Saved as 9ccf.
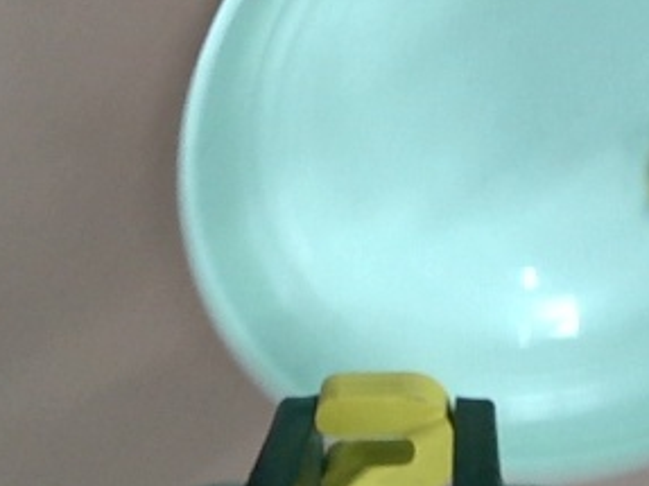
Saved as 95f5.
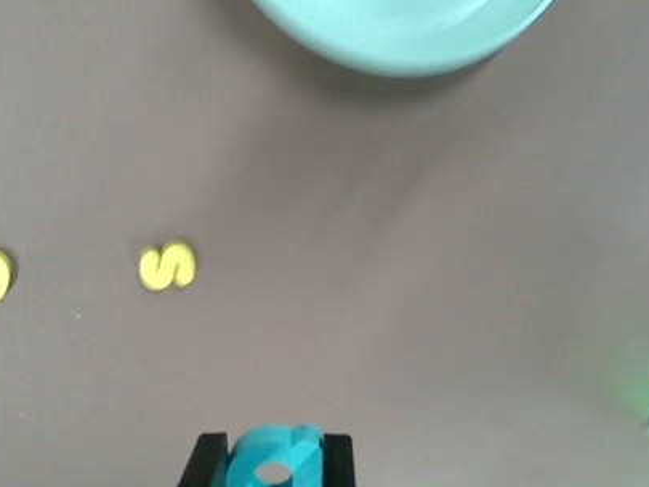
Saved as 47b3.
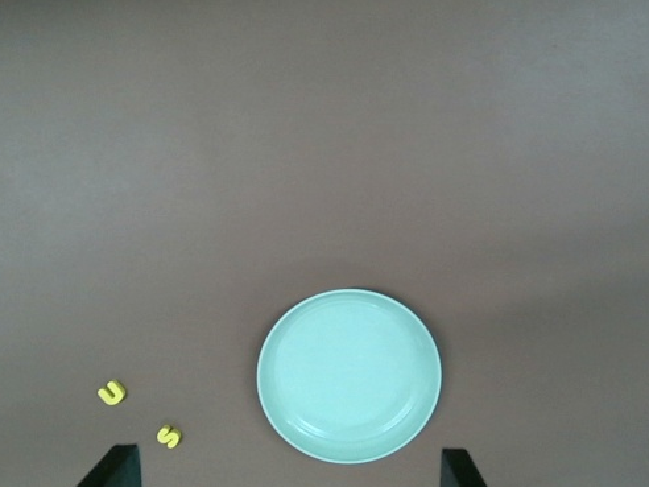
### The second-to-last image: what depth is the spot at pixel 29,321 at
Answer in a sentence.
I'd say 284 millimeters.

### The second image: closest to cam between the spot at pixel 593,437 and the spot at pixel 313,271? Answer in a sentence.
The spot at pixel 313,271 is closer to the camera.

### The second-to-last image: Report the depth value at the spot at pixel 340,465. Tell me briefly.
Roughly 140 millimeters from the viewpoint.

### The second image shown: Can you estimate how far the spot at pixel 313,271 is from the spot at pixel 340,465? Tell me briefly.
Looks like 187 millimeters.

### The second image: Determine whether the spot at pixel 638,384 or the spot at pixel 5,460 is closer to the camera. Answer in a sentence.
The spot at pixel 5,460 is nearer.

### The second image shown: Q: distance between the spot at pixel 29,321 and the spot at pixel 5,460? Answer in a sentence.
My estimate is 74 millimeters.

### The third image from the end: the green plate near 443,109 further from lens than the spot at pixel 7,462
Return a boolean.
false

